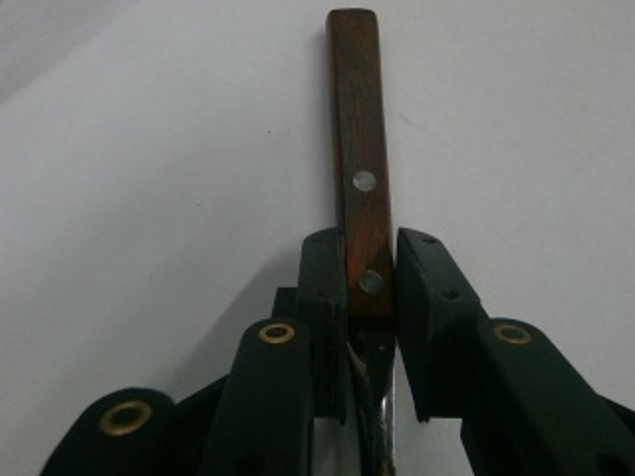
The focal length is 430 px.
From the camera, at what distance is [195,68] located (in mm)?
130

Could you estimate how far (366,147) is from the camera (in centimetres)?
10.0

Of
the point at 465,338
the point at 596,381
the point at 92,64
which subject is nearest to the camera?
the point at 465,338

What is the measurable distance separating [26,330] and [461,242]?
0.361 ft

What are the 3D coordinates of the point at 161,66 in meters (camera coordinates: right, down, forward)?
(-0.047, -0.052, 0.130)

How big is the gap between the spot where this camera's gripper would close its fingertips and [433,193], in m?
0.029

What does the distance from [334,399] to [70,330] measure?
6.6 centimetres

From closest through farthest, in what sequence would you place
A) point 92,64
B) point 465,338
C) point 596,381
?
point 465,338
point 596,381
point 92,64

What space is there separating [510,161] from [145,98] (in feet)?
0.360

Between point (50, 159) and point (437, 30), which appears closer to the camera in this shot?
point (50, 159)

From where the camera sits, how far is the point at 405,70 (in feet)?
0.449

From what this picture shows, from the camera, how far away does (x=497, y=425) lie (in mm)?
61

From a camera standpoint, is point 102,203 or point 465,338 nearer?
point 465,338

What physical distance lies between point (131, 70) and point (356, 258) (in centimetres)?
9.2

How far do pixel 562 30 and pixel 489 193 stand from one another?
0.076 m

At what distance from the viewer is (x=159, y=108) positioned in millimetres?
125

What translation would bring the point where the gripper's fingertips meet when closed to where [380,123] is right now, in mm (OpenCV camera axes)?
(2, -34, -10)

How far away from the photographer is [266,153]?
0.122m

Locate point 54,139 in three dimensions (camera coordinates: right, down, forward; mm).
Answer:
(-72, -27, 118)

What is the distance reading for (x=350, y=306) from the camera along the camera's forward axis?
86mm

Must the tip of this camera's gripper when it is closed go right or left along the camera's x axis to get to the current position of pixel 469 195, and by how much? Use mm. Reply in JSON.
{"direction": "right", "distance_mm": 30}

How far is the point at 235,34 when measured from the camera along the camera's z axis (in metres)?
0.136

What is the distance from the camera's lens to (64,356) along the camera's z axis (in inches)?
3.90

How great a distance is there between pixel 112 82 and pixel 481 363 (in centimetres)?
12.3

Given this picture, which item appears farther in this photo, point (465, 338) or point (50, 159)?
point (50, 159)

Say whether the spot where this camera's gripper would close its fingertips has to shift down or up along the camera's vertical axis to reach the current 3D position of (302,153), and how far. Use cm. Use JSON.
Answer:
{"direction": "up", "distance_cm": 3.0}

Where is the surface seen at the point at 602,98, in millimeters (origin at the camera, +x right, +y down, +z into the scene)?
(95, -47, 140)
